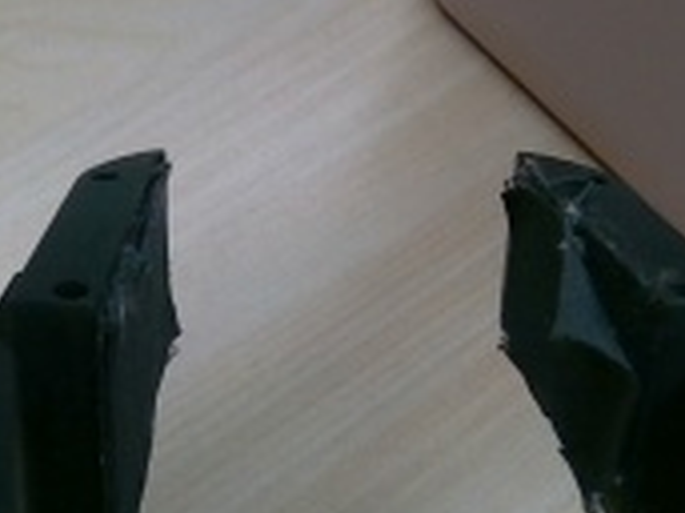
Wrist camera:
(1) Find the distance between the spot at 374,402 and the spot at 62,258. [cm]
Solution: 9.8
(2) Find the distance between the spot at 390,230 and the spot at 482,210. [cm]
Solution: 2.2
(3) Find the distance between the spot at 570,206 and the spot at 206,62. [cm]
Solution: 12.6
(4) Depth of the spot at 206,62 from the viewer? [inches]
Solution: 7.9
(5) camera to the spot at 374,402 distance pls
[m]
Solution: 0.169
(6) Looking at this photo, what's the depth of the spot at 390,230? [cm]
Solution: 18.8
